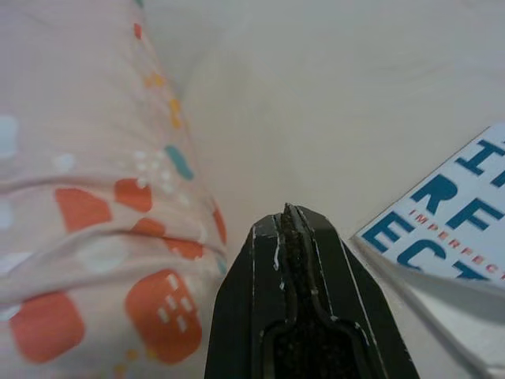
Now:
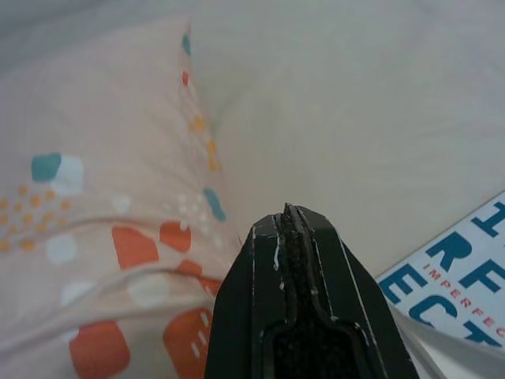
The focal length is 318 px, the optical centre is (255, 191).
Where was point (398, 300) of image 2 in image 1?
[386, 249]
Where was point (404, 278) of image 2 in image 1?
[390, 226]
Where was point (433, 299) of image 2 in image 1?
[421, 244]
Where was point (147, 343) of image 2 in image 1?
[104, 312]
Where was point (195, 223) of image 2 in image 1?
[155, 180]
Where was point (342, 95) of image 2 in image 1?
[314, 43]
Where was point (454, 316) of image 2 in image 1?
[443, 257]
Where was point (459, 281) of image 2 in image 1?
[446, 223]
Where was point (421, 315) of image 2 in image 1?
[410, 260]
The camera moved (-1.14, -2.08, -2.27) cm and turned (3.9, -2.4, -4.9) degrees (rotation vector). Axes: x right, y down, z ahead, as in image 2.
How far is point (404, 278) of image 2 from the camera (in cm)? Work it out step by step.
Same point in image 1: (390, 226)
Lens distortion: small
With the camera's turn undone = (390, 226) rotated by (-3.9, 2.4, 4.9) degrees = (403, 261)
Disparity in y = 261 - 278 = -17 px
Pixels from centre = 261 - 191 = 70 px
Depth = (focal length * move down - pixels from centre * move ahead) / disparity = (318 * (-2.08) - 70 * (-2.27)) / (-17) = (-661.44 - (-158.9)) / (-17) = -502.54 / (-17) = 29.6 cm
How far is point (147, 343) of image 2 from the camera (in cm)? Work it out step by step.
Same point in image 1: (104, 312)
Lens distortion: small
With the camera's turn undone = (104, 312) rotated by (-3.9, 2.4, 4.9) degrees = (105, 322)
Disparity in x = 105 - 147 = -42 px
Pixels from centre = 105 - 255 = -150 px
Depth = (focal length * move right - pixels from centre * move ahead) / disparity = (318 * (-1.14) - (-150) * (-2.27)) / (-42) = (-362.52 - 340.5) / (-42) = -703.02 / (-42) = 16.7 cm
